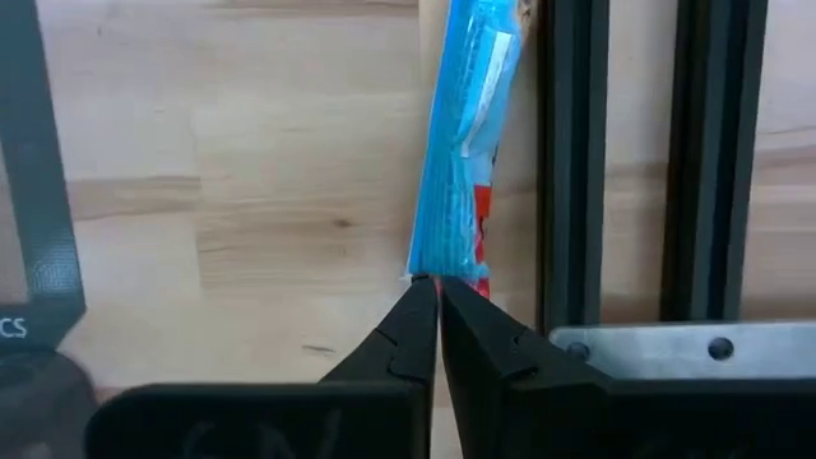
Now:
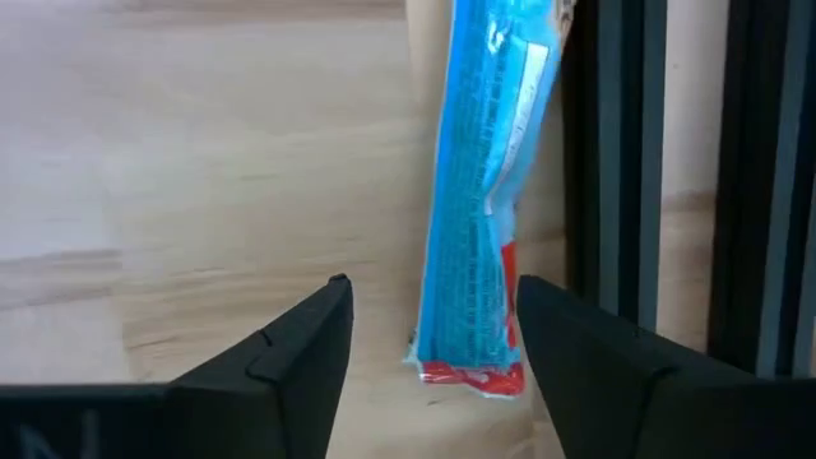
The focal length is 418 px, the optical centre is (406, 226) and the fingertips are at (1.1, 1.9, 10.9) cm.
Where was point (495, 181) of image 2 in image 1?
[469, 130]
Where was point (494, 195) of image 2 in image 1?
[469, 144]
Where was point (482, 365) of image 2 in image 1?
[455, 274]
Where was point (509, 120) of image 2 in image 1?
[480, 85]
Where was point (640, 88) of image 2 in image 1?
[589, 68]
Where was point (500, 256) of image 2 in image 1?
[472, 190]
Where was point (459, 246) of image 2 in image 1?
[440, 179]
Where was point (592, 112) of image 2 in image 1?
[551, 86]
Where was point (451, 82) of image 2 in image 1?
[444, 58]
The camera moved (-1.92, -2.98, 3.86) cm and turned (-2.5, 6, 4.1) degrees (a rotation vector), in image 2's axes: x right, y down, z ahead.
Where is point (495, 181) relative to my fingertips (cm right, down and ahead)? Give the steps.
Same point in image 1: (469, 130)
Lens distortion: small
Without the rotation = (469, 130) rotated by (2.5, -6, -4.1) degrees = (418, 109)
Disparity in x = 418 - 495 = -77 px
Pixels from centre = 418 - 406 = 12 px
Depth = (focal length * move right - pixels from centre * move ahead) / disparity = (418 * (-1.92) - 12 * 3.86) / (-77) = (-802.56 - 46.32) / (-77) = -848.88 / (-77) = 11.0 cm
Right of the camera = (x - centre x) * depth / focal length = (495 - 406) * 11.0 / 418 = 2.3 cm
Down from the camera = (y - centre y) * depth / focal length = (181 - 226) * 11.0 / 418 = -1.2 cm
Offset = (right, down, depth) - fingertips = (2.3, -1.2, 11.0) - (1.1, 1.9, 10.9) = (1.2, -3.1, 0.1) cm
Is that point where the fingertips would close? no
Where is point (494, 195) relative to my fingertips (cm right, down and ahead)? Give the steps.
Same point in image 1: (469, 144)
Lens distortion: small
Without the rotation = (469, 144) rotated by (2.5, -6, -4.1) degrees = (419, 123)
Disparity in x = 419 - 494 = -75 px
Pixels from centre = 419 - 406 = 13 px
Depth = (focal length * move right - pixels from centre * move ahead) / disparity = (418 * (-1.92) - 13 * 3.86) / (-75) = (-802.56 - 50.18) / (-75) = -852.74 / (-75) = 11.4 cm
Right of the camera = (x - centre x) * depth / focal length = (494 - 406) * 11.4 / 418 = 2.4 cm
Down from the camera = (y - centre y) * depth / focal length = (195 - 226) * 11.4 / 418 = -0.8 cm
Offset = (right, down, depth) - fingertips = (2.4, -0.8, 11.4) - (1.1, 1.9, 10.9) = (1.3, -2.7, 0.5) cm
Is that point where the fingertips would close? no
